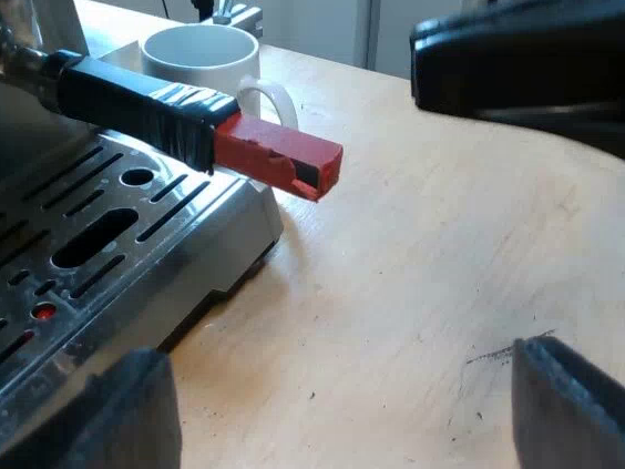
the drip tray near column 83, row 252 distance from lens - 36 cm.
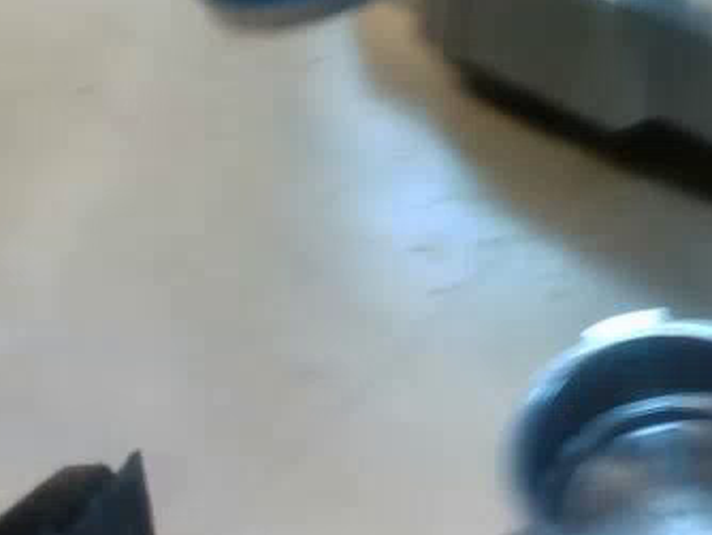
point column 548, row 86 distance from lens - 35 cm.
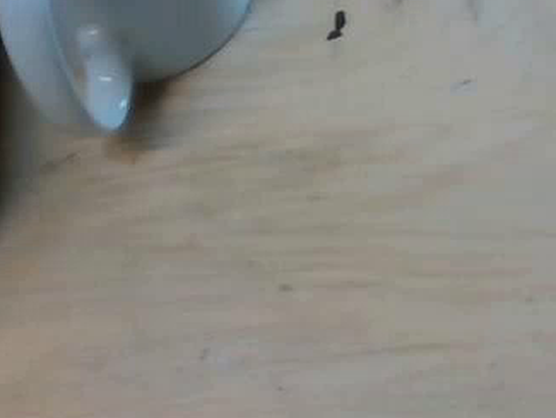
point column 221, row 261 distance from lens - 33 cm.
